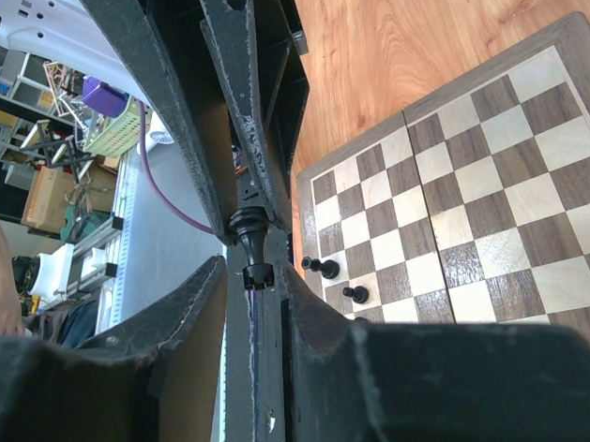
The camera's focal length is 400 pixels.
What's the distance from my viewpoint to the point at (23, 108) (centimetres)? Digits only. 387.5
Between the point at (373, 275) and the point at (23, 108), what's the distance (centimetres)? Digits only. 467.1
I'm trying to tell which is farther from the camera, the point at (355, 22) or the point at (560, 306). point at (355, 22)
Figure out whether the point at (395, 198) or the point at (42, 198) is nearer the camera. point at (395, 198)
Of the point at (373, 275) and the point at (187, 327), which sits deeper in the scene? point at (373, 275)
